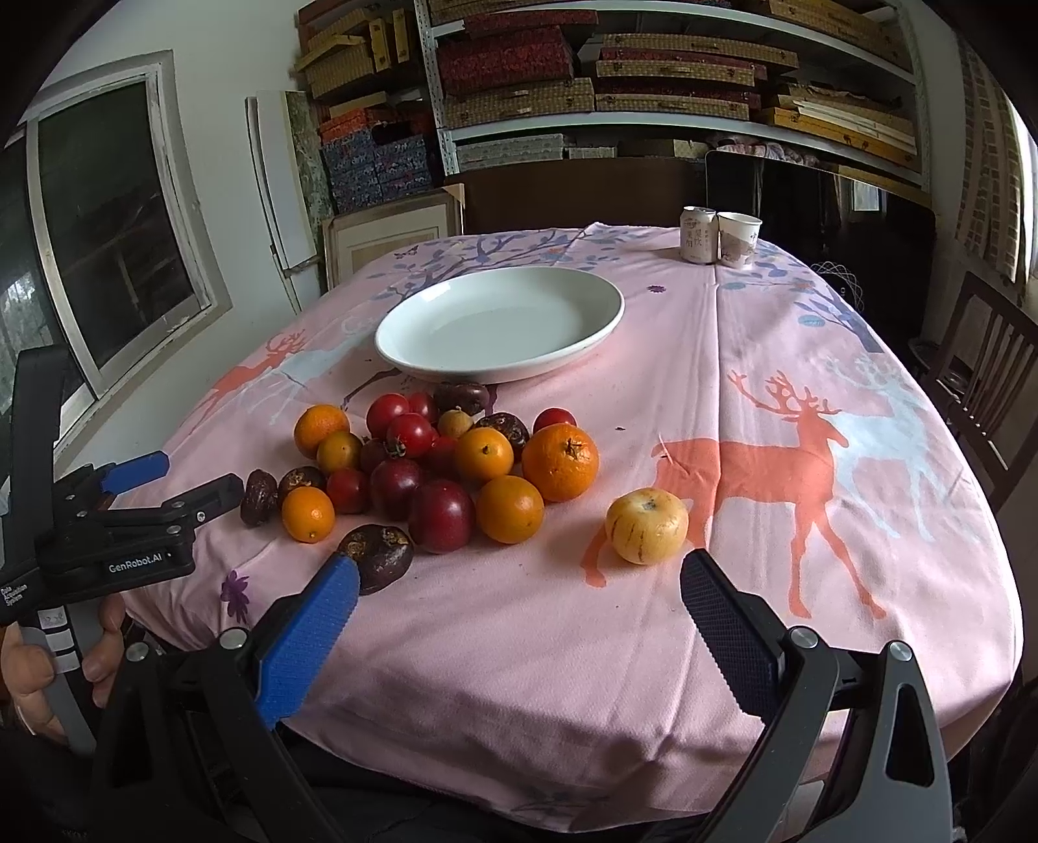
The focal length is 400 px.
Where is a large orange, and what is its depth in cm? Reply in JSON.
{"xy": [560, 454], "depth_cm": 22.2}
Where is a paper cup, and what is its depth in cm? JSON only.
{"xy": [740, 229], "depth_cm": 48.3}
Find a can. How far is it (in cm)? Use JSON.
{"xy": [697, 220], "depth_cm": 51.4}
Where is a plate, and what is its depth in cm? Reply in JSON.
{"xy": [492, 326], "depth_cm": 43.0}
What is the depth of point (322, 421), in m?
0.281
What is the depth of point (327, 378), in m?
0.412
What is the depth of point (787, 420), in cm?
26.3
